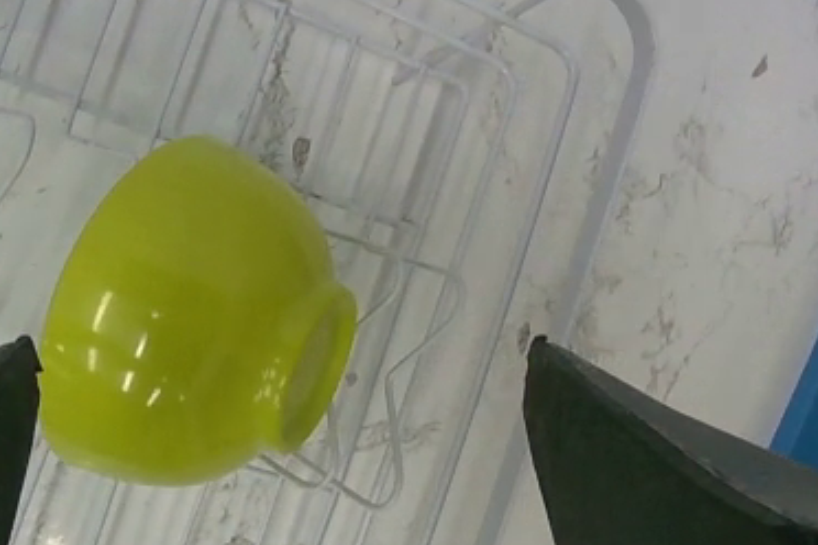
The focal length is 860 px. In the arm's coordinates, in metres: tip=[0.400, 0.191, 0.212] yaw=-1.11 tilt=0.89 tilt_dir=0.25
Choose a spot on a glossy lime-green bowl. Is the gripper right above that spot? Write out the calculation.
Glossy lime-green bowl: at (201, 319)
Spot straight below the gripper: (205, 325)
Gap right in the picture ≈ -0.001 m
Gap up in the picture ≈ 0.002 m
Picture right, in the arm's axes = (cos(yaw), sin(yaw)) = (cos(-1.11), sin(-1.11)) = (0.445, -0.896)
Picture up, in the arm's axes = (-sin(yaw), cos(yaw)) = (0.896, 0.445)
Move = gap right · picture right + gap up · picture up = -0.001 · (0.445, -0.896) + 0.002 · (0.896, 0.445) = (0.001, 0.002) m
Target = tip + move = (0.400, 0.191) + (0.001, 0.002) = (0.401, 0.193) m
Length of the move = √(0.001² + 0.002²) = 0.002 m
Lined up (within 0.02 m)? 0.002 < 0.02, so yes
